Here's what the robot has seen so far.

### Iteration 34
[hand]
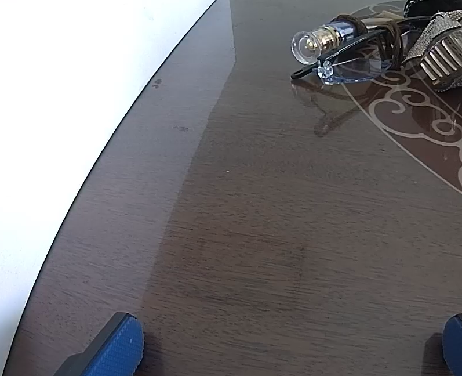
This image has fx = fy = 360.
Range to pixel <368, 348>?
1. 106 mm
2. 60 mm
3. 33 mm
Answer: 1
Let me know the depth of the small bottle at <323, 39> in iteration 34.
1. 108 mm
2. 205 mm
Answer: 2
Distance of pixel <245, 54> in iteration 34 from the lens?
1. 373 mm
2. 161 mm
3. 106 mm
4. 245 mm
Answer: 4

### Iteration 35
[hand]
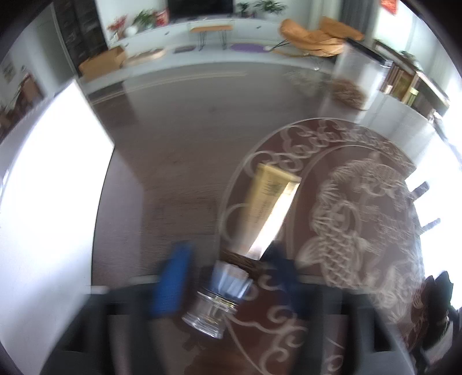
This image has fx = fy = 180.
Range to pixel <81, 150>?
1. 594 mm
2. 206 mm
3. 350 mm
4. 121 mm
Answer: 4
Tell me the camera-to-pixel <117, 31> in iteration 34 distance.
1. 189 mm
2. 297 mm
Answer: 1
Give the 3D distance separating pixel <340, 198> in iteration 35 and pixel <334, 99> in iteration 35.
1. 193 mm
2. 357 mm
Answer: 1
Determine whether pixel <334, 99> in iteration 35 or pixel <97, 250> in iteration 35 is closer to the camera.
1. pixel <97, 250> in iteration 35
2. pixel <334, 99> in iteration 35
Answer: 1
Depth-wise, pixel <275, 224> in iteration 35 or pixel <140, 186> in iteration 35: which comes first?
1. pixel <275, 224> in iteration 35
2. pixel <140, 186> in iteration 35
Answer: 1
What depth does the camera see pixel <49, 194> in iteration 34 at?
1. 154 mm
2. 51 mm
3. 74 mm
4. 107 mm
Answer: 1
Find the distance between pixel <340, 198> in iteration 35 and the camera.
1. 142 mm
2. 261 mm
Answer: 1
